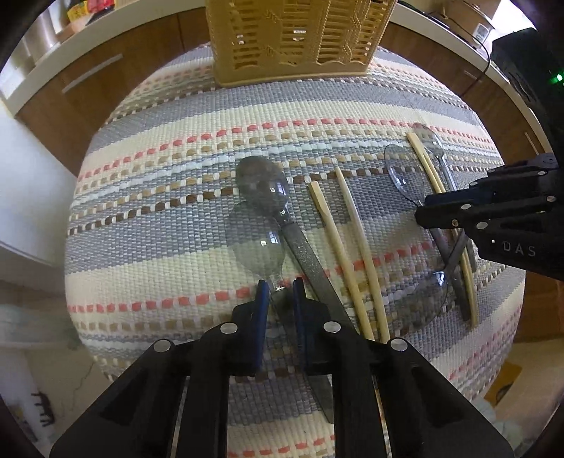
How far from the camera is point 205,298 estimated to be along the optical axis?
0.123m

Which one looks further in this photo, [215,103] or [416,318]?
[215,103]

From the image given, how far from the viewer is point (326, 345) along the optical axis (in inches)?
2.86

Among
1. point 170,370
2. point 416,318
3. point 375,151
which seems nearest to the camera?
point 170,370

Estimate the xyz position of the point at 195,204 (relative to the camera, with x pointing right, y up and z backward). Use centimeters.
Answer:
(-5.9, 2.0, -14.0)

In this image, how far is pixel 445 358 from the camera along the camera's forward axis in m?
0.118

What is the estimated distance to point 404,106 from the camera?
0.630 ft

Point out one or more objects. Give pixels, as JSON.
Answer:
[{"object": "clear spoon", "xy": [259, 251]}, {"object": "basket", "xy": [296, 35]}]

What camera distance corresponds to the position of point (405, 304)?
0.428 feet

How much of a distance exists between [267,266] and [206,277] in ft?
0.127

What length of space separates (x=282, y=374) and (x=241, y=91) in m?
0.237

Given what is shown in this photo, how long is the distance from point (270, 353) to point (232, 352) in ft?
0.192

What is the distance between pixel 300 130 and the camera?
16.4 cm

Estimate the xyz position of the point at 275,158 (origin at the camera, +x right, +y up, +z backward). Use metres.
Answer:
(-0.005, 0.056, -0.155)

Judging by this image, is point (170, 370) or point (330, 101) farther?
point (330, 101)

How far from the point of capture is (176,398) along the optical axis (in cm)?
5.3

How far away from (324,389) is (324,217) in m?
0.115

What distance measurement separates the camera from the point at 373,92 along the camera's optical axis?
0.192 metres
